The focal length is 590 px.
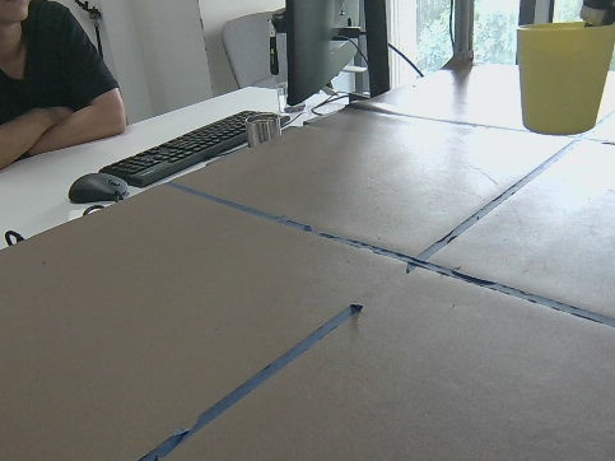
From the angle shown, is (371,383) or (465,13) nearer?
(371,383)

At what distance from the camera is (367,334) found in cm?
45.5

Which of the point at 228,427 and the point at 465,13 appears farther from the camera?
the point at 465,13

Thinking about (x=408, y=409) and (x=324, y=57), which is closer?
(x=408, y=409)

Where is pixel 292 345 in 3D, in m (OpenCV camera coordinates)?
(-0.012, 0.088, 0.450)

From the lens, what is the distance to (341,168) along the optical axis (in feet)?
2.612

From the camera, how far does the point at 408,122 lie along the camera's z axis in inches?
37.68

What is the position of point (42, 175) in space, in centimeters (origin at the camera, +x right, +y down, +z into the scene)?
(-53.1, -11.1, 117.8)

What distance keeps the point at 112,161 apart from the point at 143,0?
4.245 feet

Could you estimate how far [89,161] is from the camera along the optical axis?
48.62 inches

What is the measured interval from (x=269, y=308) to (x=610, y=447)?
26.9 cm

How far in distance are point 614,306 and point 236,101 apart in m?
1.283

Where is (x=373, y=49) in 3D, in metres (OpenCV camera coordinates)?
(0.123, -0.337, 1.126)

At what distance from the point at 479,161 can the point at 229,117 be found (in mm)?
746

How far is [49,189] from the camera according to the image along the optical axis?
1103mm

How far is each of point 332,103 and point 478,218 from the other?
0.735 metres

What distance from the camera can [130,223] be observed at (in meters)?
0.697

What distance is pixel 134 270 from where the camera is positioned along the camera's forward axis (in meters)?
0.588

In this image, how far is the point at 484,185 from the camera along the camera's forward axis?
694 millimetres

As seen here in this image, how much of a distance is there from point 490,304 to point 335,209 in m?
0.245

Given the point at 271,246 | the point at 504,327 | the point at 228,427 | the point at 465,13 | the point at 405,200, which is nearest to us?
the point at 228,427

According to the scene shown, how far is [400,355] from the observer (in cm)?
42.8

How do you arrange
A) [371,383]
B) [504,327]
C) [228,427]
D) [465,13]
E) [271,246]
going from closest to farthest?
[228,427], [371,383], [504,327], [271,246], [465,13]
